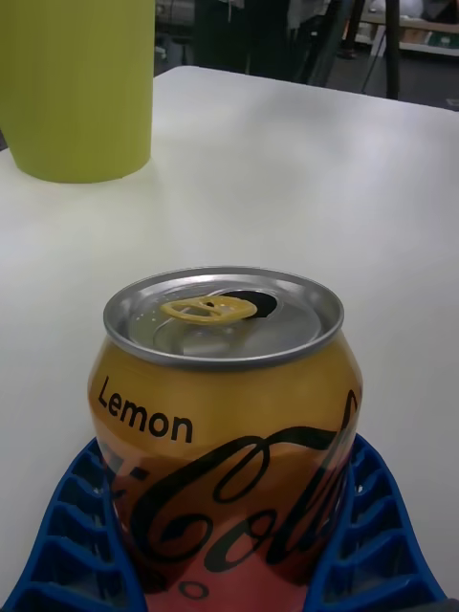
Along the camera's viewing axis, the spot at column 358, row 232 is 0.379 m out.
The Euclidean distance from the spot at column 326, row 45 to the spot at column 18, row 300 measures 1.280 m.
The spot at column 239, row 125 is at a depth of 0.585 m.
The spot at column 186, row 216 is at a depth of 0.378 m.
Checking the spot at column 18, row 300 against the spot at column 319, row 103, the one with less depth is the spot at column 18, row 300.
